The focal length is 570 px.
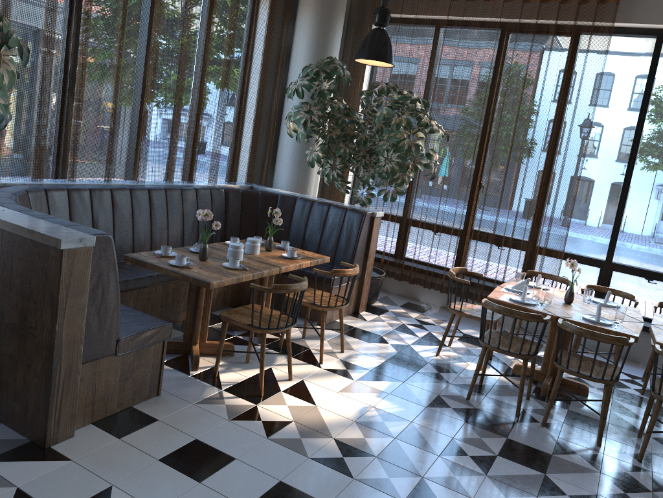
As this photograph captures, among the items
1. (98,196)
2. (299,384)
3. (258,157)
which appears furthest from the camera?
(258,157)

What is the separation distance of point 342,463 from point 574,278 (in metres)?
4.40

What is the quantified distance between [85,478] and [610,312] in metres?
4.23

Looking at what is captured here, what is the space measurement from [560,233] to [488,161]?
1.14 meters

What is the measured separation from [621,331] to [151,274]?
376cm

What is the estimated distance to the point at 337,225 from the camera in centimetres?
621

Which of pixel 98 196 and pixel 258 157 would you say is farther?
pixel 258 157

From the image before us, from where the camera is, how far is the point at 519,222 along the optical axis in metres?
6.60

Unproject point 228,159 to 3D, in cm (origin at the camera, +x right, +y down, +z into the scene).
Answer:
(-120, -76, 666)

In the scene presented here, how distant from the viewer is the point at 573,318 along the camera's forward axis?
14.9ft

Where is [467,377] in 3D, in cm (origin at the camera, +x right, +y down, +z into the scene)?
(119, 133, 502)

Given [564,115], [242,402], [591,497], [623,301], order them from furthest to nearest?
1. [564,115]
2. [623,301]
3. [242,402]
4. [591,497]

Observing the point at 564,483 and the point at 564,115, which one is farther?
the point at 564,115

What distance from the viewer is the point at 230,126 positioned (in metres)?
6.61

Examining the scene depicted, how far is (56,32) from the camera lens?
15.0 ft

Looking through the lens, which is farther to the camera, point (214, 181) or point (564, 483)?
point (214, 181)

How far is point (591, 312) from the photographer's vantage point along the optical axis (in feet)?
15.8

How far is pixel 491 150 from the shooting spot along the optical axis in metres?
6.63

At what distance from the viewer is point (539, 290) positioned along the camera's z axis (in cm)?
495

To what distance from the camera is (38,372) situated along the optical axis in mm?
3042

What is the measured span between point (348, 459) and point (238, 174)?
425 centimetres

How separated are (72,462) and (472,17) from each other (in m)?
6.16

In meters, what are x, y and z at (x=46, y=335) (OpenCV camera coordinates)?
(-1.49, 0.58, 2.99)
